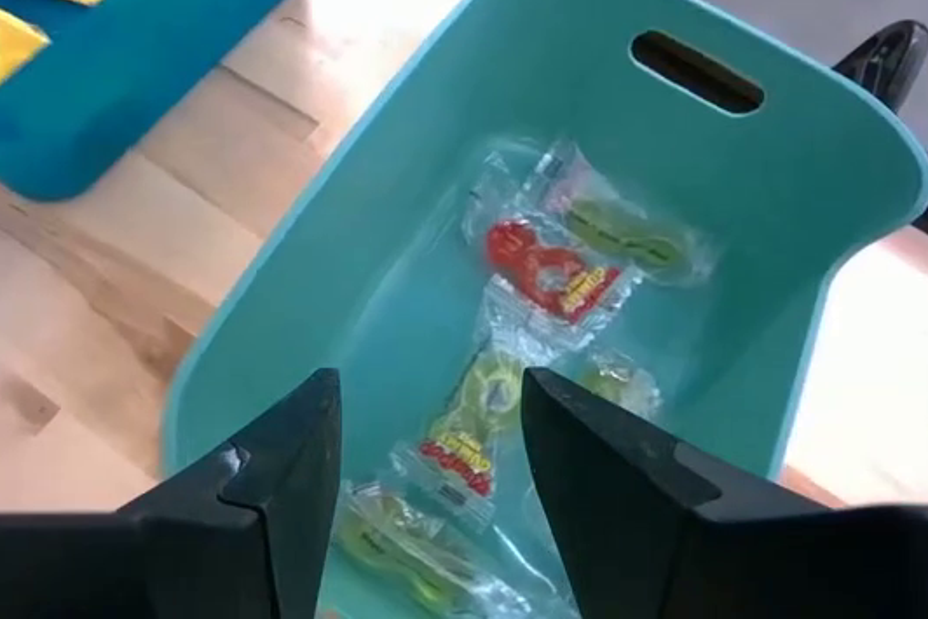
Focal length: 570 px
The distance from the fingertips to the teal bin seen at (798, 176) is 160 millimetres.
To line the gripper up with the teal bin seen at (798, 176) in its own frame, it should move 125 millimetres right and 29 millimetres up.
